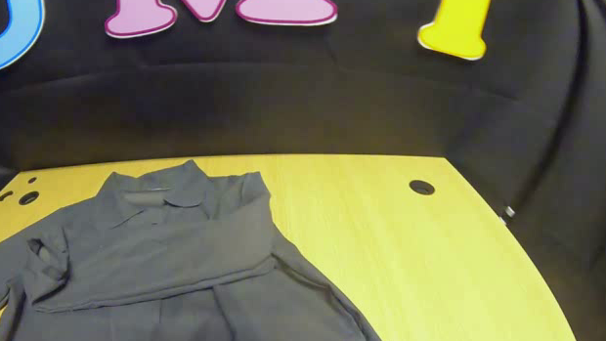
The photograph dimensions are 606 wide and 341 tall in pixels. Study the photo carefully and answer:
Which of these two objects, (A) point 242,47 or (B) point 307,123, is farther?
(B) point 307,123

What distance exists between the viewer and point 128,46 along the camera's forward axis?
0.433 metres

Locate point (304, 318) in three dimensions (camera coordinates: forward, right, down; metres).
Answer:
(0.321, 0.007, 0.189)

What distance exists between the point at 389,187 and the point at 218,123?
371 millimetres

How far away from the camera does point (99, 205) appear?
0.474m

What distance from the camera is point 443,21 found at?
51.3 cm

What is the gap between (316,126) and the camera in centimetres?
64.8

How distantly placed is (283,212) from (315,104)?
0.253 m

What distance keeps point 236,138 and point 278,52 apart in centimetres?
22.7

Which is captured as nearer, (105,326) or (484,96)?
(105,326)

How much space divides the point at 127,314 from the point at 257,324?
0.517 ft

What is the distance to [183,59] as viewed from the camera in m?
0.476

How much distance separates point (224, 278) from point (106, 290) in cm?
16.0

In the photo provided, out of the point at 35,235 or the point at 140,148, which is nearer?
the point at 35,235

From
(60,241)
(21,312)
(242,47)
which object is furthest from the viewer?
(242,47)

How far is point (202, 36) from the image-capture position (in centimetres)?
45.2

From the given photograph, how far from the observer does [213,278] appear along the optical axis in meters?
0.348

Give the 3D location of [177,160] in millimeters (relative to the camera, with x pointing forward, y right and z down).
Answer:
(641, -270, -30)

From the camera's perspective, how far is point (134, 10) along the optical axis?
375 millimetres

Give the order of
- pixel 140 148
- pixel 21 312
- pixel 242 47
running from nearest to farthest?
1. pixel 21 312
2. pixel 242 47
3. pixel 140 148

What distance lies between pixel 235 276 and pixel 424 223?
0.352 meters

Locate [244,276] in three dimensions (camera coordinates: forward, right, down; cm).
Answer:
(36.0, -7.0, 14.7)

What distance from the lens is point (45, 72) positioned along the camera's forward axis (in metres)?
0.429
